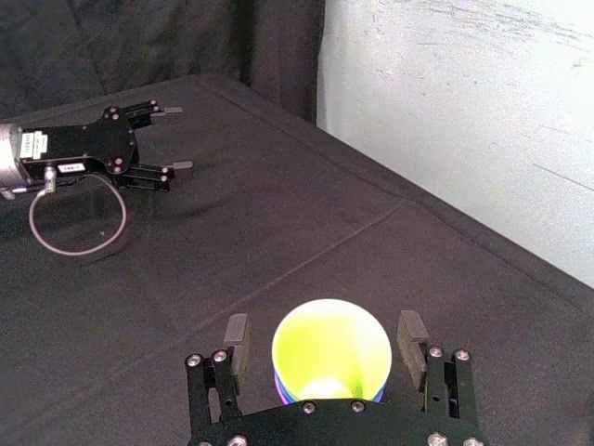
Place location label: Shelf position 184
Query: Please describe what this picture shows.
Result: The picture shows a bright yellow-green cup between the fingers of a black gripper, with a second robotic gripper at the left on a dark cloth surface beside a pale wall.
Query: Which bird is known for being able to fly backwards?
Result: The hummingbird
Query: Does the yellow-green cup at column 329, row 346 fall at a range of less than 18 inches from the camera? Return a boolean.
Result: True
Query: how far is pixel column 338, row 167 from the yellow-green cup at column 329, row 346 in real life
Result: 12.8 inches
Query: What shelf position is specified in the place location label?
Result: The specified shelf position is 184.
